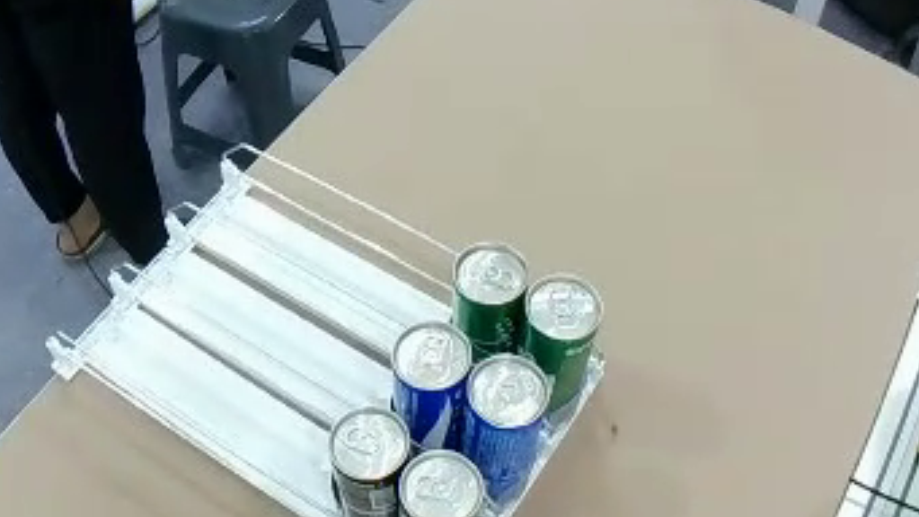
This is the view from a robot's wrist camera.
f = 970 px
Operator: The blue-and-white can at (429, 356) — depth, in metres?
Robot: 0.615 m.
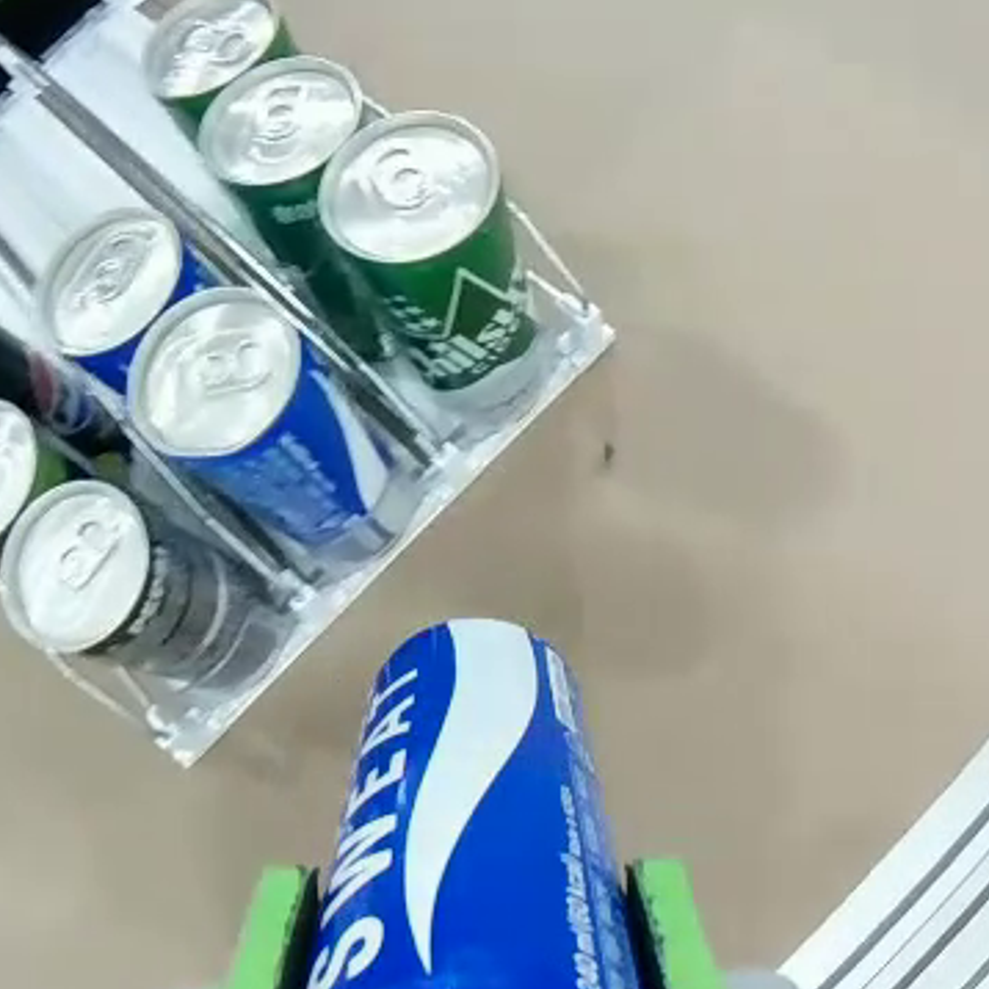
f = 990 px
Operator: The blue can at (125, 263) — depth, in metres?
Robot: 0.281 m.
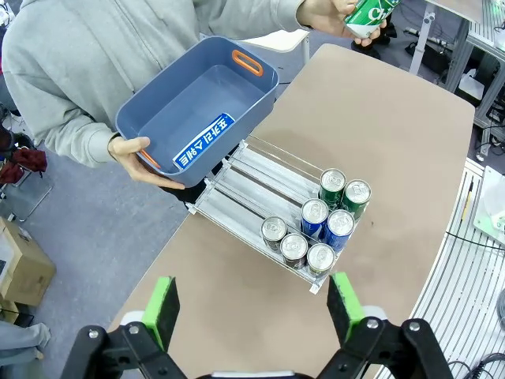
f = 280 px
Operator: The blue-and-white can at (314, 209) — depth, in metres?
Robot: 0.530 m.
